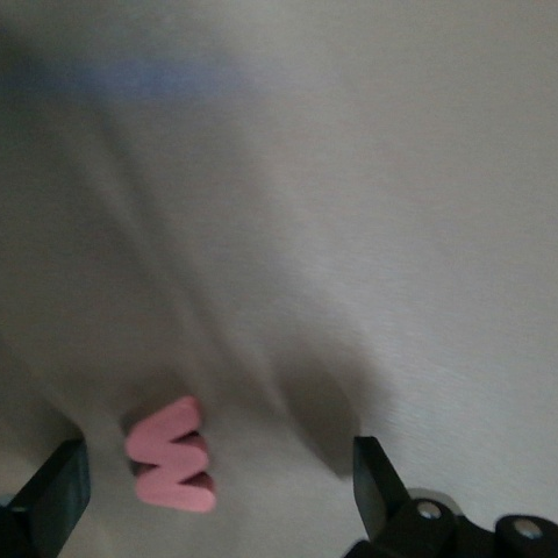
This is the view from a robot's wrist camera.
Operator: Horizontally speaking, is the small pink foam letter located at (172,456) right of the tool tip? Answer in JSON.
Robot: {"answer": false}
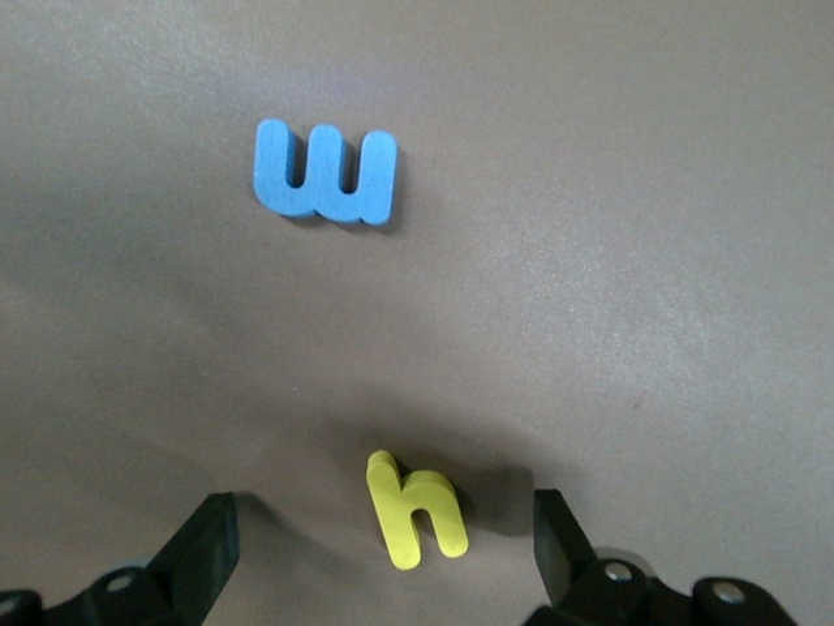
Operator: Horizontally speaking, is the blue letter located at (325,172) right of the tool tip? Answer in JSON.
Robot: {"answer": false}
